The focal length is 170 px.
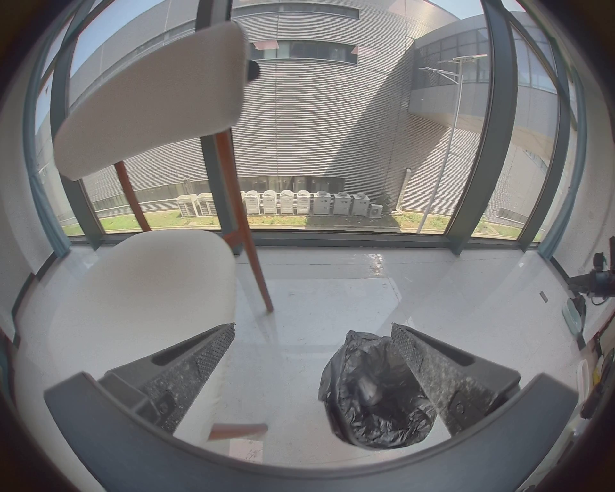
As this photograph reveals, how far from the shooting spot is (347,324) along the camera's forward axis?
58.8cm

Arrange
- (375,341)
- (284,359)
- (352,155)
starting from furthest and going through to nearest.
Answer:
(352,155)
(284,359)
(375,341)

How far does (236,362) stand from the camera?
1.513 ft

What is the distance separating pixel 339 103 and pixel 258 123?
35.1 centimetres

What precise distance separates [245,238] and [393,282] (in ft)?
2.31

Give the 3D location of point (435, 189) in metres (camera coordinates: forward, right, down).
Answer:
(0.809, 0.768, -0.345)

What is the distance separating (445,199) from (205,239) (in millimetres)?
1254

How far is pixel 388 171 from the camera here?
2.464 feet

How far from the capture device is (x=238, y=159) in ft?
2.23

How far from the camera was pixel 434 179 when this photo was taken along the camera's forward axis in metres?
0.77

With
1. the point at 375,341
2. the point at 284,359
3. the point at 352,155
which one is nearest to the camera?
the point at 375,341

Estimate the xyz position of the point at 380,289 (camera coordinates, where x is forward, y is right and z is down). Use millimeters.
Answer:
(716, 336, 194)

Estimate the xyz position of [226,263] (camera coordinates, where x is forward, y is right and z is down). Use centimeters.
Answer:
(25.0, -12.7, 2.7)

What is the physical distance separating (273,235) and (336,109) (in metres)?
0.69

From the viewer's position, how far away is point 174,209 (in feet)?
2.44

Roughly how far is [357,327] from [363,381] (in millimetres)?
313

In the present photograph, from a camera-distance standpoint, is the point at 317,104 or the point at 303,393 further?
the point at 317,104

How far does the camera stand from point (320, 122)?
0.61 meters

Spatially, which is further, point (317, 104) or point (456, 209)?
point (456, 209)

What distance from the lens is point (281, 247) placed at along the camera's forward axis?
2.948 ft

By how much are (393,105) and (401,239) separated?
0.73 meters

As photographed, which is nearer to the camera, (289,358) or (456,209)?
(289,358)

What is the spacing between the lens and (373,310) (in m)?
0.63
